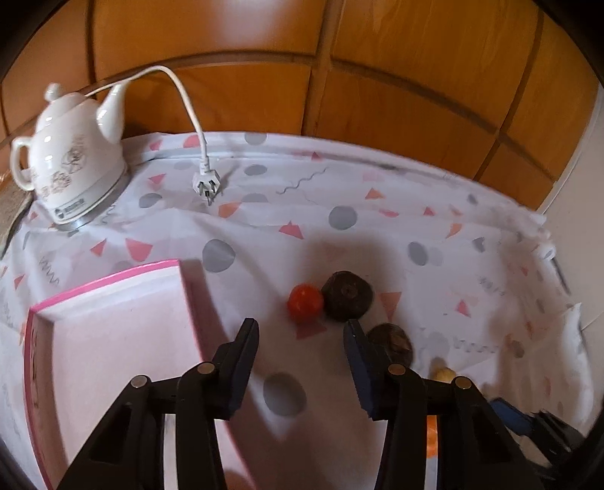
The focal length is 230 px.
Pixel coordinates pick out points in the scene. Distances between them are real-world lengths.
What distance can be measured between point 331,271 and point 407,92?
12.31 inches

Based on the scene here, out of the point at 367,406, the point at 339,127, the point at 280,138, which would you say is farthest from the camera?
the point at 339,127

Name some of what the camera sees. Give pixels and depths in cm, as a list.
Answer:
- small red fruit (305, 302): 16.4 cm

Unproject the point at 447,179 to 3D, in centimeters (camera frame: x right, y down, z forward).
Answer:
(27.4, -15.4, 34.5)

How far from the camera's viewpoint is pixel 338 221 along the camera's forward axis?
0.799 ft

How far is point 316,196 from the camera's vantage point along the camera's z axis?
0.873ft

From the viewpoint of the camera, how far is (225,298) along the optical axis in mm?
165

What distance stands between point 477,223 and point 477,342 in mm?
190

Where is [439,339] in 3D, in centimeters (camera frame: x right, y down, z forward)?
(13.5, 7.5, 18.7)

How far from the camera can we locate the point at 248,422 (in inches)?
4.84

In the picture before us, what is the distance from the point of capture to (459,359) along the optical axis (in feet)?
0.574

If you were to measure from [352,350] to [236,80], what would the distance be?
13.88 inches

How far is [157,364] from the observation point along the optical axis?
0.133m

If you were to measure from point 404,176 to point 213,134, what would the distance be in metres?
0.298

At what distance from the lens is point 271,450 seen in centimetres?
11.3

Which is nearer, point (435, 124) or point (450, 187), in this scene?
point (435, 124)

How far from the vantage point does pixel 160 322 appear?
0.152 metres

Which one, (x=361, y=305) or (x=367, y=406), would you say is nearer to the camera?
(x=367, y=406)
